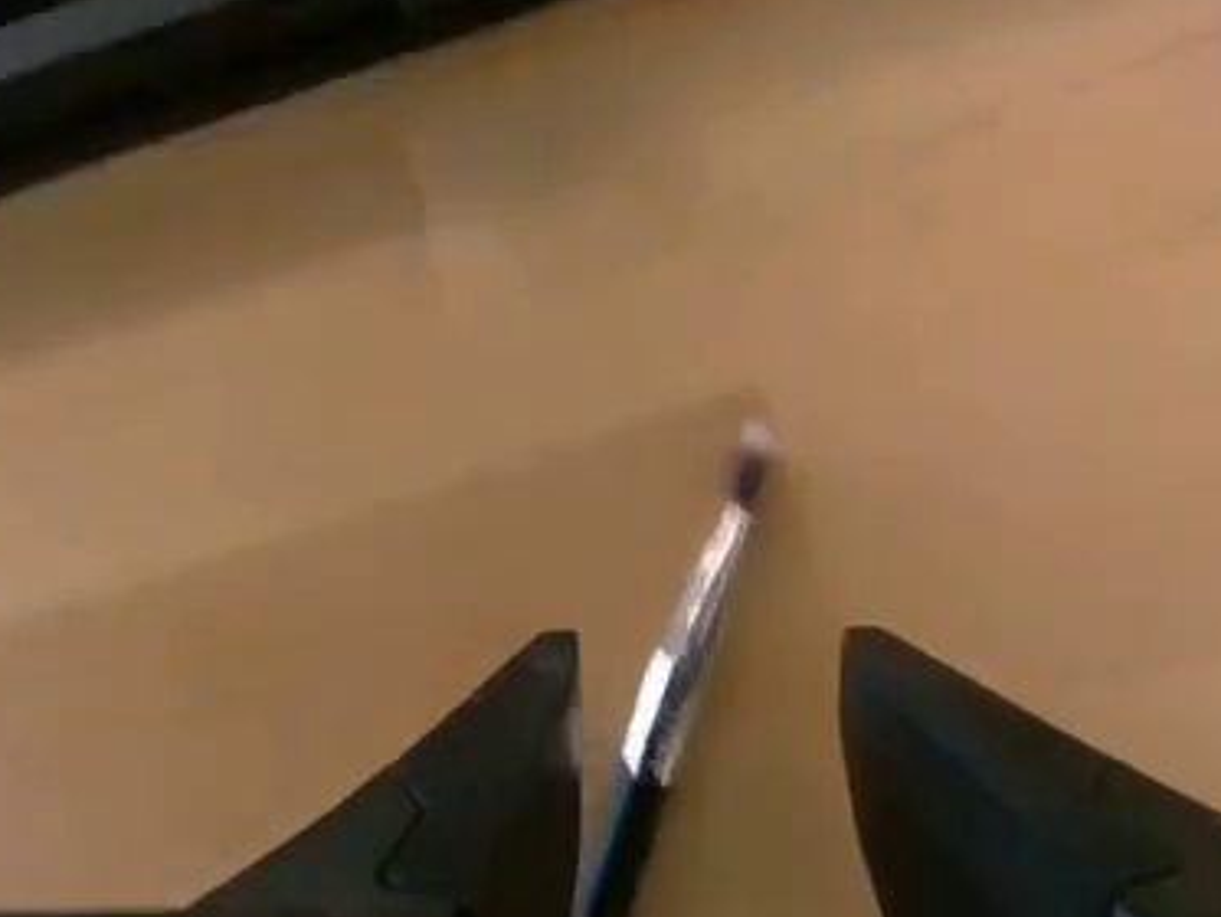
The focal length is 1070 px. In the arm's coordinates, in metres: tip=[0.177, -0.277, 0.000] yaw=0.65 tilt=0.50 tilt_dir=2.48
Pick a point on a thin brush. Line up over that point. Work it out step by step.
Thin brush: at (685, 650)
Going straight down, the gripper lands at: (738, 681)
Error right in the image ≈ -0.006 m
Error up in the image ≈ 0.003 m
Image right, in the arm's axes = (cos(yaw), sin(yaw)) = (cos(0.65), sin(0.65)) = (0.796, 0.605)
Image up, in the arm's axes = (-sin(yaw), cos(yaw)) = (-0.605, 0.796)
Move = error right × image right + error up × image up = -0.006 × (0.796, 0.605) + 0.003 × (-0.605, 0.796) = (-0.007, -0.001) m
New position = tip + move = (0.177, -0.277) + (-0.007, -0.001) = (0.170, -0.278) m
Length of the move = √((-0.007)² + (-0.001)²) = 0.007 m
Already lined up (within 0.02 m)? 0.007 < 0.02, so yes
